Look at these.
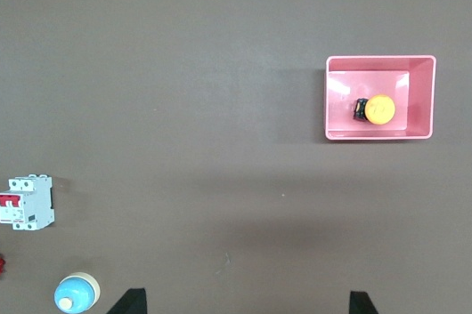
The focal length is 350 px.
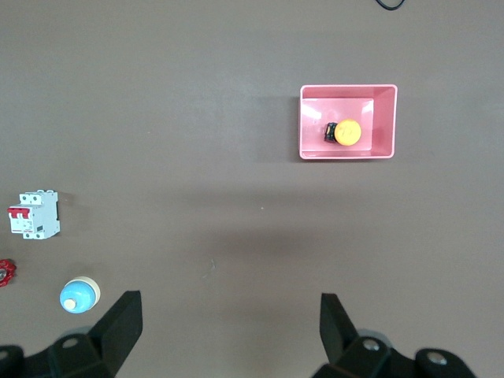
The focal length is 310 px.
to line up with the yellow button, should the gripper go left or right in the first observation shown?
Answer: Right
